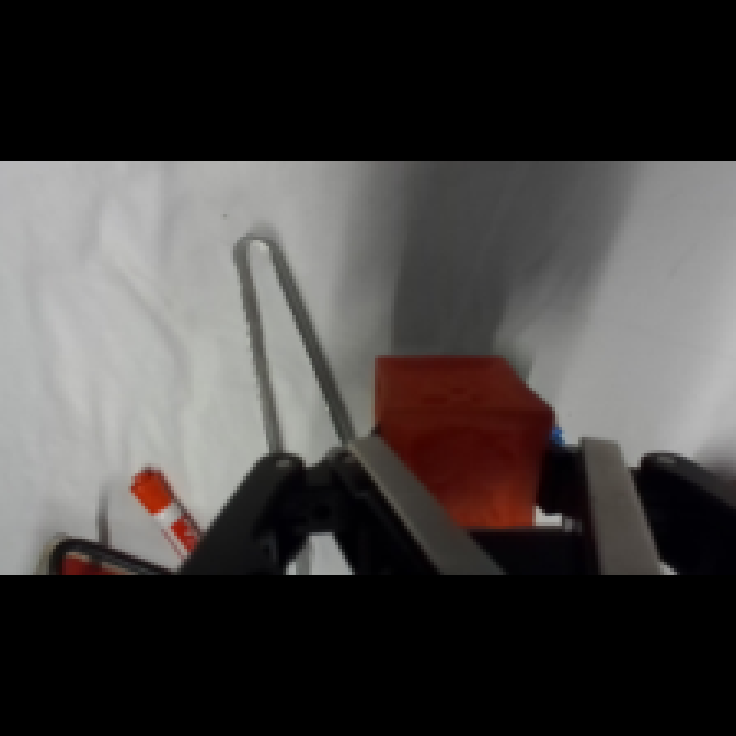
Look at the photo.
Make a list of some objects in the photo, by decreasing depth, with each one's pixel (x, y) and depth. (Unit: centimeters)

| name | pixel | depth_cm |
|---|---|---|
| red marker | [149, 487] | 27.3 |
| metal tongs | [244, 251] | 23.2 |

